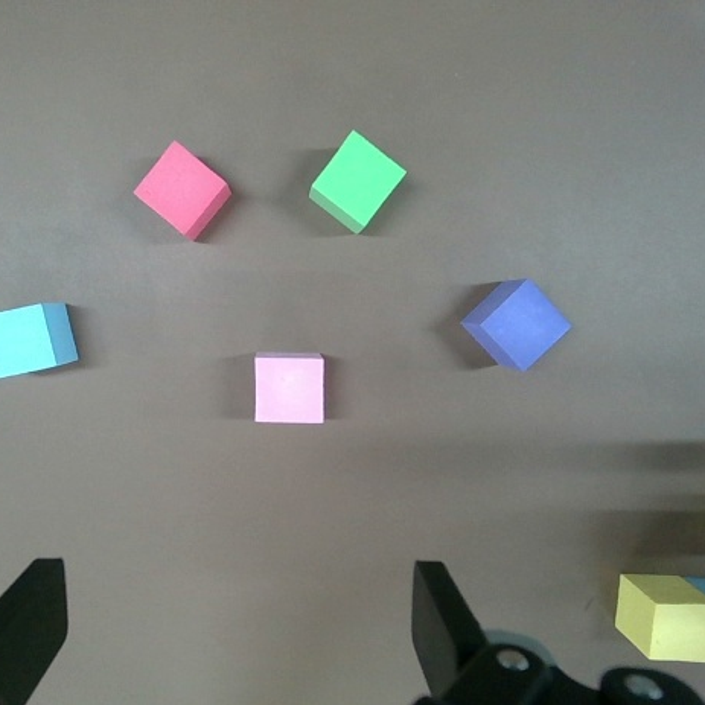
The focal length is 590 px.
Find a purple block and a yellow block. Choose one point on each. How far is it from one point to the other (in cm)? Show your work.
Purple block: at (516, 323), depth ≈ 53.2 cm
Yellow block: at (669, 617), depth ≈ 56.6 cm
Gap in the image plane ≈ 32.6 cm
Depth gap = 56.6 - 53.2 = 3.4 cm
Straight-line distance = sqrt(gap in the image plane^2 + depth gap^2) = sqrt(32.6^2 + 3.4^2) = 32.8 cm
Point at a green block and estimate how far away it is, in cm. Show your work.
Location: (360, 175)
Opposite edges: (329, 162), (382, 203)
Size in the image = sqrt((382 - 329)^2 + (203 - 162)^2) = 67 px
Real size ≈ 5.8 cm
Depth = focal length * real size / size in the image = 590 * 5.8 / 67 = 51.1 cm
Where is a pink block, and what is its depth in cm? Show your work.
Location: (181, 189)
Opposite edges: (162, 217), (204, 165)
Size in the image = sqrt((204 - 162)^2 + (217 - 165)^2) = 67 px
Real size ≈ 5.9 cm
Depth = focal length * real size / size in the image = 590 * 5.9 / 67 = 52.0 cm
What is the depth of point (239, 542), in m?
0.621
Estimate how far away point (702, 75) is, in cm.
56.1
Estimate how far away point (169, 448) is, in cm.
60.9
